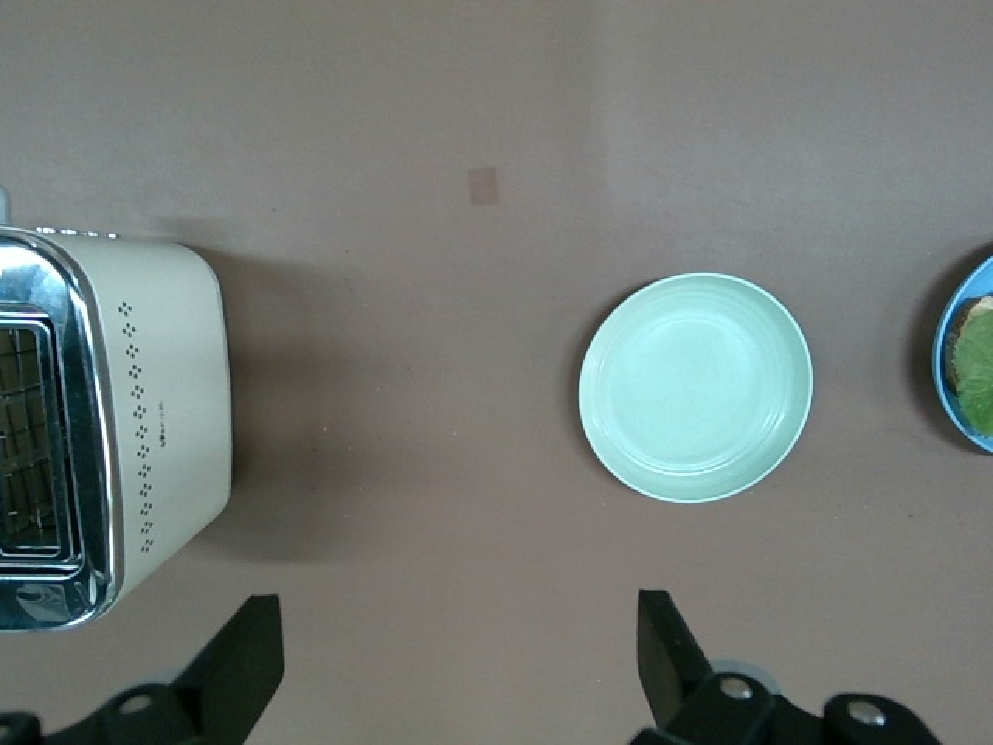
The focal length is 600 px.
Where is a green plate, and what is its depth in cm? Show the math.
Pixel: (698, 371)
Endpoints: (579, 388), (812, 388)
Size in the image = 812 − 579 = 233 px
True size ≈ 19.8 cm
Depth = focal length × true size / size in the image = 600 × 19.8 / 233 = 51.0 cm
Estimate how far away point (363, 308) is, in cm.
51.5
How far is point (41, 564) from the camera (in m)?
0.363
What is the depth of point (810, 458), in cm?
54.1
